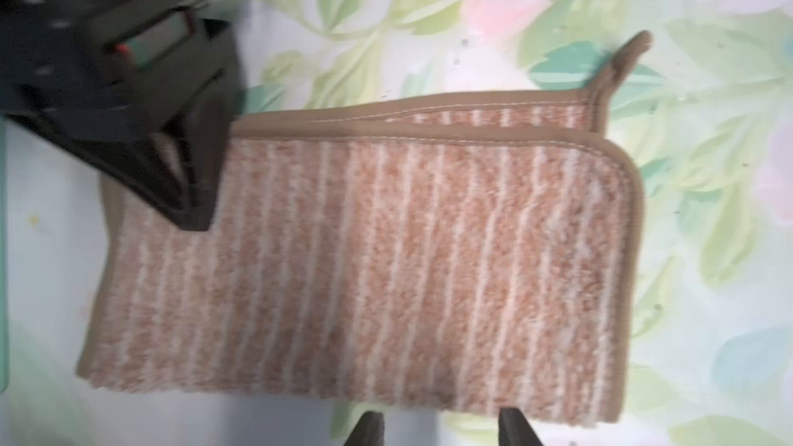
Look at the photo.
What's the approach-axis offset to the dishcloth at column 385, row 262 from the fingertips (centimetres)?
6.9 centimetres
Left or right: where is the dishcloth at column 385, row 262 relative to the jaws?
left
